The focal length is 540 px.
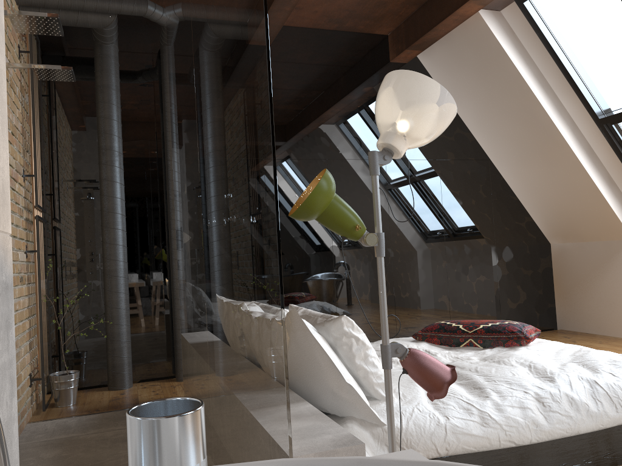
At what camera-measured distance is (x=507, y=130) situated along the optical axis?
5.65 m

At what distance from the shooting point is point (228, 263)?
2.11 m

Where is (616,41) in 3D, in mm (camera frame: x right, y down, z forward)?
(2502, -1568, 4407)

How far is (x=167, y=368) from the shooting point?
487cm

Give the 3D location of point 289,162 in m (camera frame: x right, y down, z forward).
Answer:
(-0.21, -0.71, 5.37)

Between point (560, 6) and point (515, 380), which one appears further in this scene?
point (560, 6)

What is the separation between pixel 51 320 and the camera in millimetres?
4583

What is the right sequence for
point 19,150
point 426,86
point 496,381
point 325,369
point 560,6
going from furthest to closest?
point 560,6
point 19,150
point 496,381
point 325,369
point 426,86

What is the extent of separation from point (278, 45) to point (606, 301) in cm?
432

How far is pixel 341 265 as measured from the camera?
5.49 metres

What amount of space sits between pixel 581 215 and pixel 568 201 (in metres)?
0.20

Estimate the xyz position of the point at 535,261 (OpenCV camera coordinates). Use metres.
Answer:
(2.62, 0.33, 6.28)

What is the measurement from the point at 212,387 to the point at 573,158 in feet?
13.9

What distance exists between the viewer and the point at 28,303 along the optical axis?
153 inches

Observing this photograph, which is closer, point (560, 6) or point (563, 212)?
point (560, 6)

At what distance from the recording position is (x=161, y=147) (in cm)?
497

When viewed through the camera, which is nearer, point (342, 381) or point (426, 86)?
point (426, 86)

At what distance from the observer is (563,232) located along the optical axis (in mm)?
6066

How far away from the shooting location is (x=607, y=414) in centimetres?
236

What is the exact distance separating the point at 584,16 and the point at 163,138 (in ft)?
12.4

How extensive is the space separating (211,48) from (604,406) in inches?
90.7

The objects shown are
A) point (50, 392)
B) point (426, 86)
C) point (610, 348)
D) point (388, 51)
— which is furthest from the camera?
point (388, 51)

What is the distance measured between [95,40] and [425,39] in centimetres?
304
